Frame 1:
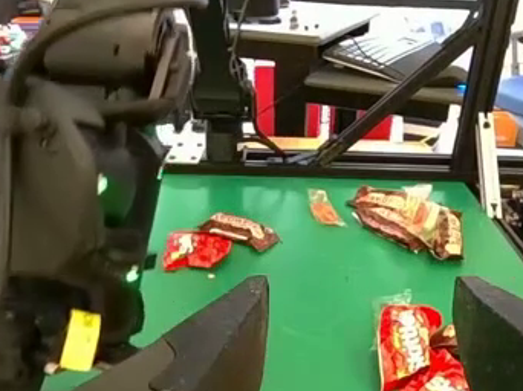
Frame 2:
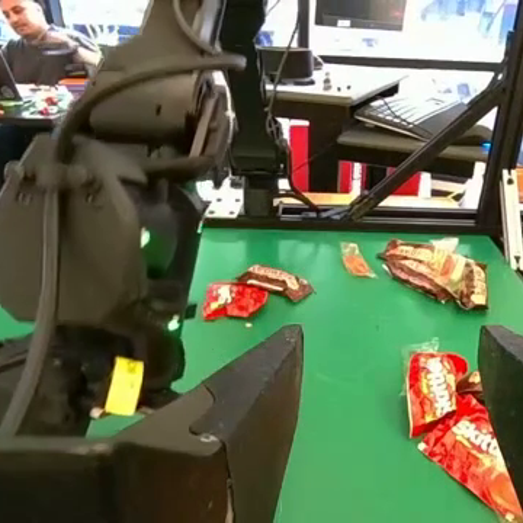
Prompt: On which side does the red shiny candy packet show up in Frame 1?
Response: right

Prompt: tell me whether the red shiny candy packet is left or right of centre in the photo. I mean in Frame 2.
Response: right

